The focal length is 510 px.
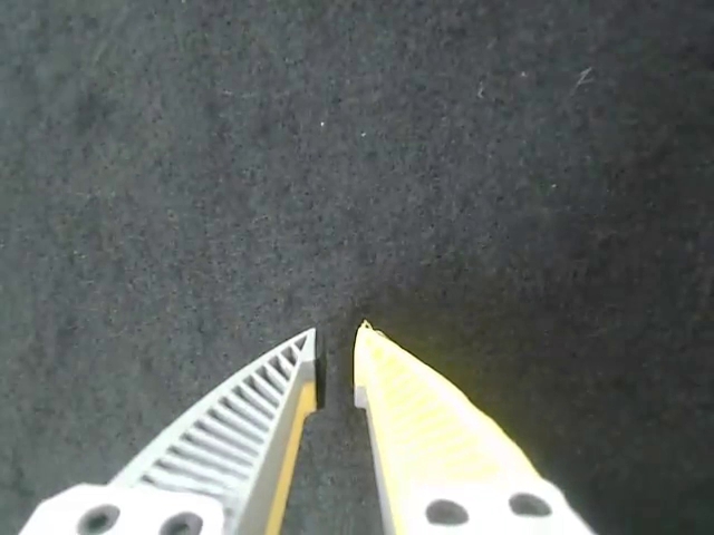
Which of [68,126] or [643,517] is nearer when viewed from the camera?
[643,517]

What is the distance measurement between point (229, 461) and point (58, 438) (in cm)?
10.0

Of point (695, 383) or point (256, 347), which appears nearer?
point (695, 383)

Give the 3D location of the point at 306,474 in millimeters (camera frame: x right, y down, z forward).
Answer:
(-10, 58, 138)

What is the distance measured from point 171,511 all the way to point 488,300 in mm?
86

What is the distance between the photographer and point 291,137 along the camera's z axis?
13.9 cm

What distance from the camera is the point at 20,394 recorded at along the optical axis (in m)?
0.158

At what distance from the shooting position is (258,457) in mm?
85

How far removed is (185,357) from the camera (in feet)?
0.479

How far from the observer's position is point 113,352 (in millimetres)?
151

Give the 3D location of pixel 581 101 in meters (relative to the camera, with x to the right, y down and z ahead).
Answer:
(0.057, -0.038, 0.123)

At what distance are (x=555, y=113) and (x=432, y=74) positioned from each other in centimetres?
3.2

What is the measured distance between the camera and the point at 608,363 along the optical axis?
121 millimetres

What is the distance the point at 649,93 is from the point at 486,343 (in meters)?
0.070

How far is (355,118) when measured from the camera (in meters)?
0.135

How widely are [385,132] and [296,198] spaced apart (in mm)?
30

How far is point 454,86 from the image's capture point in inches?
5.06

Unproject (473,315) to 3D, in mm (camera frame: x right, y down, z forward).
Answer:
(32, 14, 128)

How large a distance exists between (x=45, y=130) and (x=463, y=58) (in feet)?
0.411

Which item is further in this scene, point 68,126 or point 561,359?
point 68,126

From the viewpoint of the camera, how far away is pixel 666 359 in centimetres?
11.8
